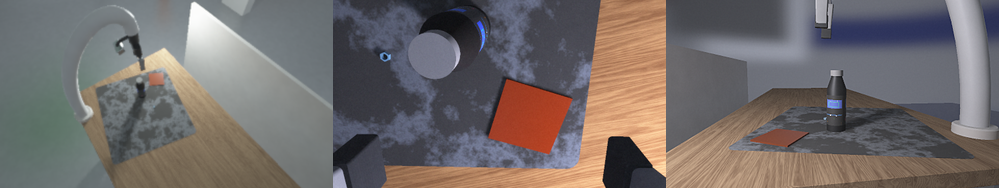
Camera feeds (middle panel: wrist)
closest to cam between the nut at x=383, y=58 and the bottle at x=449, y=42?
The bottle.
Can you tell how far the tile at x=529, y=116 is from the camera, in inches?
13.5 inches.
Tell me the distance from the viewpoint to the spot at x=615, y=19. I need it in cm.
29.6 centimeters.
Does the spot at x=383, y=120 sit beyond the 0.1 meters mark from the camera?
Yes.
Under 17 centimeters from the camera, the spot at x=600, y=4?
No.
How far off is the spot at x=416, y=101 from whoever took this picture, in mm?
348 millimeters.
